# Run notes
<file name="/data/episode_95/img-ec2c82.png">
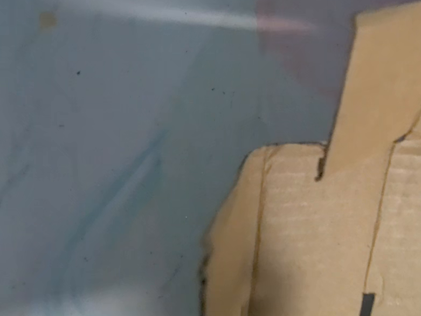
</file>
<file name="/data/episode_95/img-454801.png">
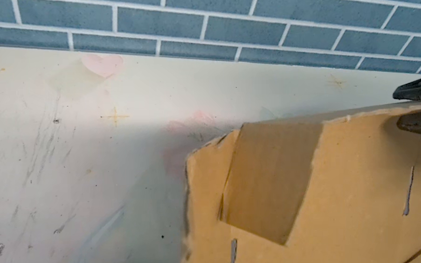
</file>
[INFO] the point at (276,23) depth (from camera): 49 cm
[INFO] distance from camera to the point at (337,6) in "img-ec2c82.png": 16 cm
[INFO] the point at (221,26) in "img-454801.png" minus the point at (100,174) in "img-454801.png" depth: 18 cm
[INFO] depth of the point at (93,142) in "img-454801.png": 31 cm
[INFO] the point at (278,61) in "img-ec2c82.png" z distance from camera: 15 cm
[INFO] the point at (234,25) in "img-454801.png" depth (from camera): 47 cm
